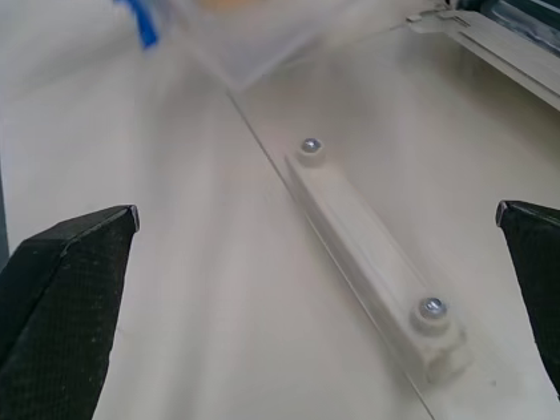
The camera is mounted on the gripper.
Which is nearer to us in this shot, the door handle at 365,262 or point 99,318? Answer in JSON.
Answer: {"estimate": "point 99,318"}
